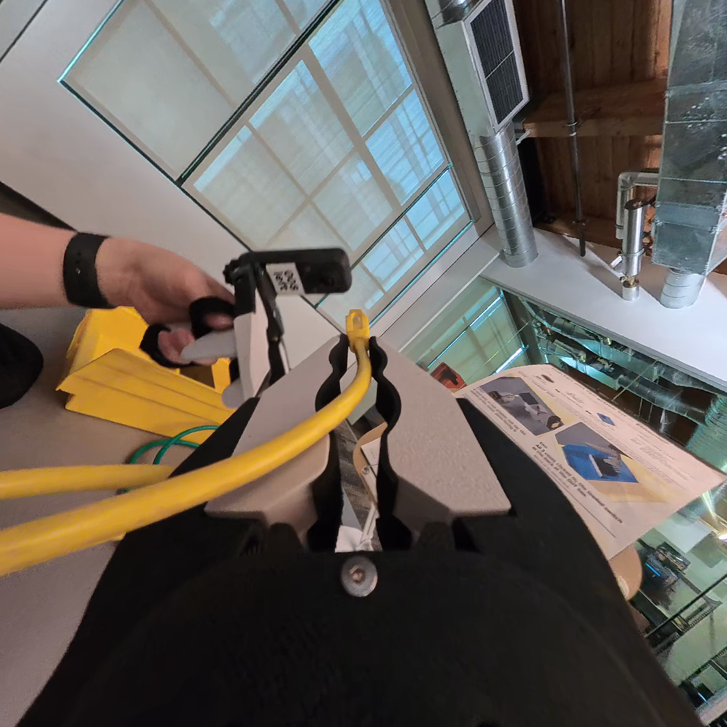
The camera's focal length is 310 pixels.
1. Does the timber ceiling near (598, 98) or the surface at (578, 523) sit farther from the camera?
The timber ceiling near (598, 98)
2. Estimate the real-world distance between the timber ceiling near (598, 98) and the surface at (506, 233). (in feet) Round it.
4 feet
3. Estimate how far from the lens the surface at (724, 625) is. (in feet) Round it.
13 feet
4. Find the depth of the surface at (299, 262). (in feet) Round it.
1 foot
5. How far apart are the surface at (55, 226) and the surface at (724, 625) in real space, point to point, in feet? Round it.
26 feet
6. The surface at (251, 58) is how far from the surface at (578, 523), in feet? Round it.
10 feet
